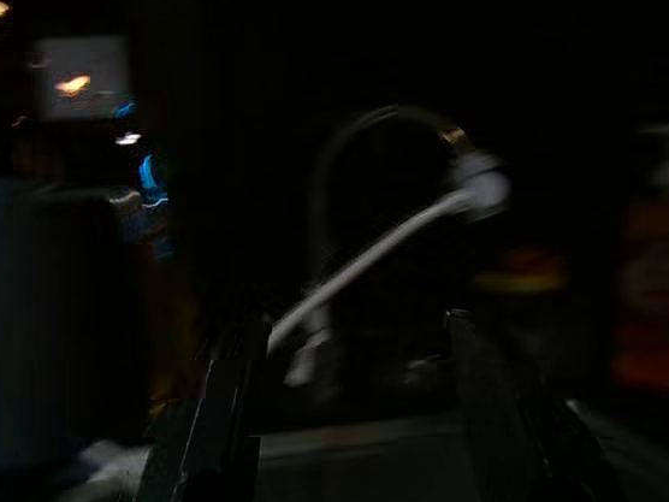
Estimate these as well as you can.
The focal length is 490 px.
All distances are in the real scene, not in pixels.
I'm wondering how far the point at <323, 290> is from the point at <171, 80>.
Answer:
296 millimeters.
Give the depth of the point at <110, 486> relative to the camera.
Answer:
427 millimeters.
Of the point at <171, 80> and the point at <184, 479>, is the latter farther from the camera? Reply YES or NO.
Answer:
NO.
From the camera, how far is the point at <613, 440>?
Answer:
466 millimeters.
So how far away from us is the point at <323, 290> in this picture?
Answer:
415 millimeters.
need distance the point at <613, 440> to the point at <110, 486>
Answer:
464 millimeters.
